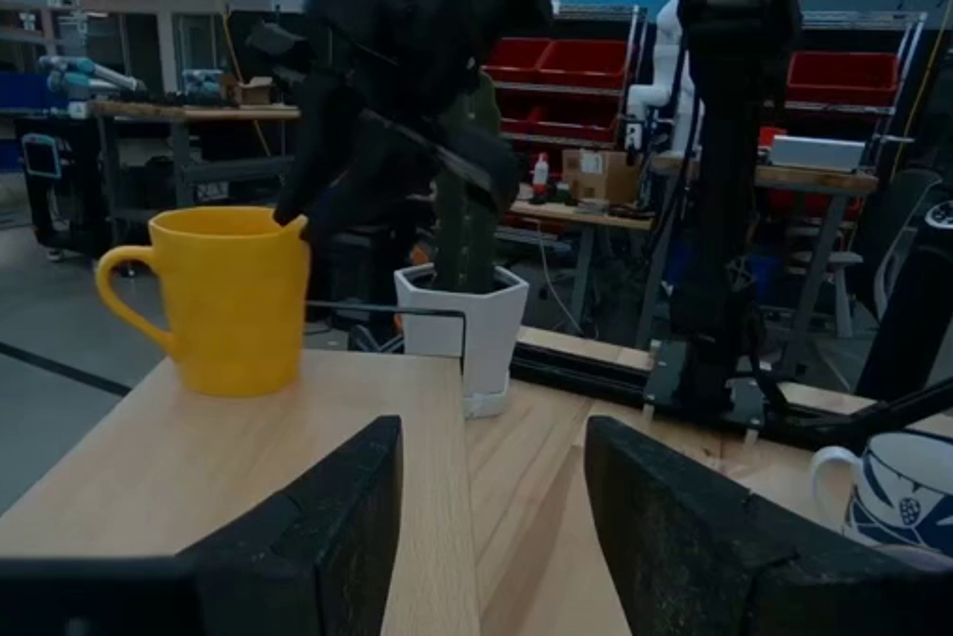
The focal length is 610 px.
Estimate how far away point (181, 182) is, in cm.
340.8
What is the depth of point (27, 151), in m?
3.551
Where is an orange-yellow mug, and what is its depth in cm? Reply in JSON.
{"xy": [229, 261], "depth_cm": 31.7}
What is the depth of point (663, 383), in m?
0.699
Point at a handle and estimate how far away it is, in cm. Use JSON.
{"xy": [833, 453], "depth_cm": 45.0}
